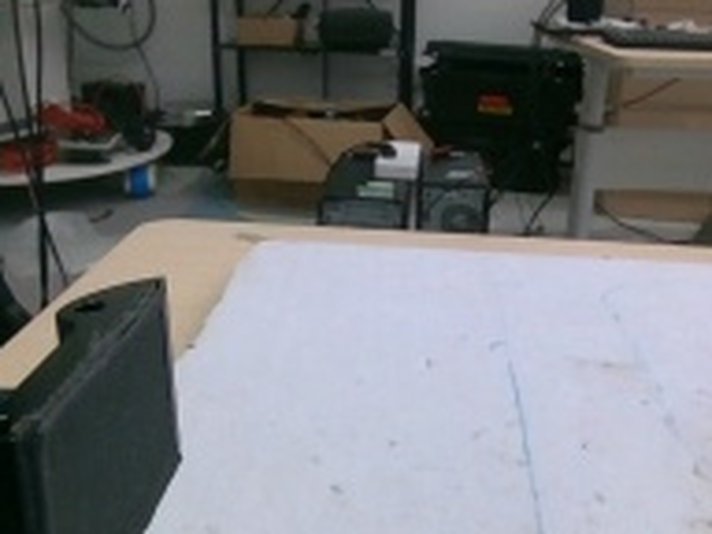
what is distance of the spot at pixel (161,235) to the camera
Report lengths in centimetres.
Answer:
52.0 centimetres.
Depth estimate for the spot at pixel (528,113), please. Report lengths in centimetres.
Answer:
280.9 centimetres.
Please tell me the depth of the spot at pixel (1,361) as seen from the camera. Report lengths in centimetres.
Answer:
35.5 centimetres.
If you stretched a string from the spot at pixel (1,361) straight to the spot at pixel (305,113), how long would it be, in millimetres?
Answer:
2482 millimetres.
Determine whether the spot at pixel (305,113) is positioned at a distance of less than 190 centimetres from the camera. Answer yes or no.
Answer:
No.
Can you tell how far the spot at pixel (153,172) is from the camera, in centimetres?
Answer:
288.8 centimetres.
